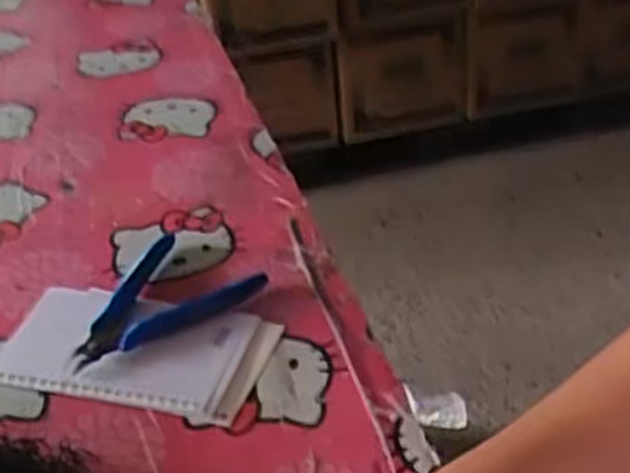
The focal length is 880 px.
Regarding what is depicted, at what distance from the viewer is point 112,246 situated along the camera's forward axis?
1.937 ft

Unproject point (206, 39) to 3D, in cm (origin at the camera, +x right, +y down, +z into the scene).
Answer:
(-10.7, -19.4, 86.5)

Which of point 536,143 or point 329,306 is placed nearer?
point 329,306

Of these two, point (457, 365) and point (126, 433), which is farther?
point (457, 365)

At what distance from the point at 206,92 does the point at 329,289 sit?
0.297m

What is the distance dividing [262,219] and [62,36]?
1.340 ft

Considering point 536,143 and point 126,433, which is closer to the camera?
point 126,433

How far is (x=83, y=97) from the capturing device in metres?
0.776

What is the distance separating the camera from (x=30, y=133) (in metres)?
0.722

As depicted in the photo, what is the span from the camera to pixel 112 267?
0.571 metres

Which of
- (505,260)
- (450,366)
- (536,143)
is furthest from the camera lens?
(536,143)

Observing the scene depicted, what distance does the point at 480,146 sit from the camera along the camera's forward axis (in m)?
2.296

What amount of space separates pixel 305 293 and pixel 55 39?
48.6 centimetres

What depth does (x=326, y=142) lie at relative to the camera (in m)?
2.148

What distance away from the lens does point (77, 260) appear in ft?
1.917

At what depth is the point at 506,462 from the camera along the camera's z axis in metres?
0.300

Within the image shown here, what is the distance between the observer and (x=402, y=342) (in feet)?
5.611

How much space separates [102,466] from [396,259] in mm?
1522

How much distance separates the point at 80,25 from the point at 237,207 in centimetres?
42.5

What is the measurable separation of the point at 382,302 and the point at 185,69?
1.039 metres

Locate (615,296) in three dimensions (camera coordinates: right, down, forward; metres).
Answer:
(0.630, 0.126, 1.824)

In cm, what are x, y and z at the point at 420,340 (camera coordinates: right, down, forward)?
(20.5, 20.2, 169.9)

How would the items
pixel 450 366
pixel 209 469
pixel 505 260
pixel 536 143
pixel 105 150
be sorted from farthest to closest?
pixel 536 143, pixel 505 260, pixel 450 366, pixel 105 150, pixel 209 469
